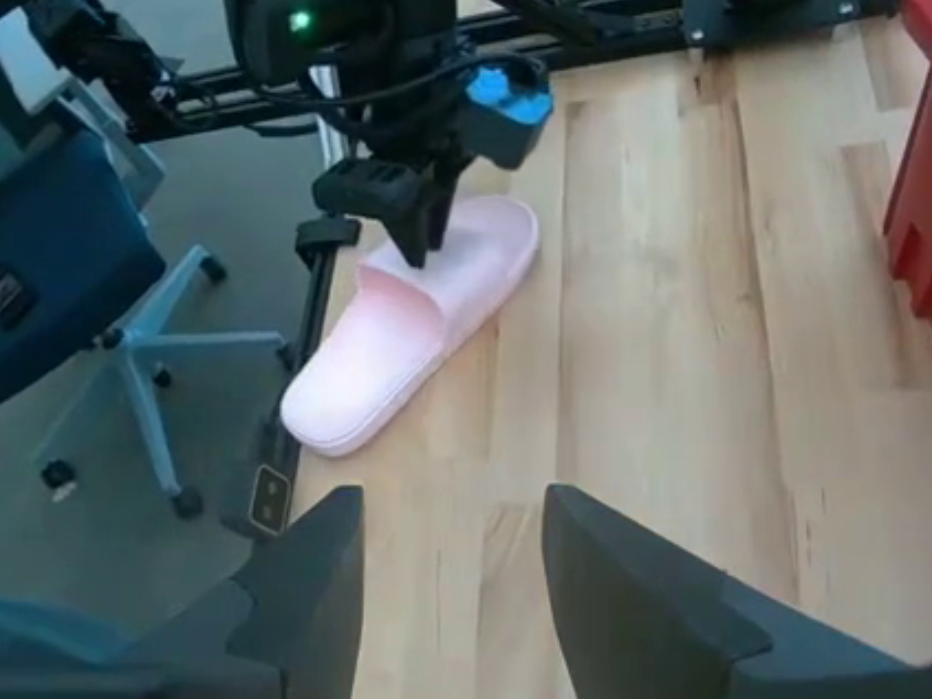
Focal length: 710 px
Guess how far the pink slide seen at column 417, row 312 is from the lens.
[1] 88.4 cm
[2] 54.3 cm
2
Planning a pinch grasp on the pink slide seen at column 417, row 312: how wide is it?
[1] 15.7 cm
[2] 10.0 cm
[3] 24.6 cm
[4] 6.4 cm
2
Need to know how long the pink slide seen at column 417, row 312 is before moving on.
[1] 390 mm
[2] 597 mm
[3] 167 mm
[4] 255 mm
4
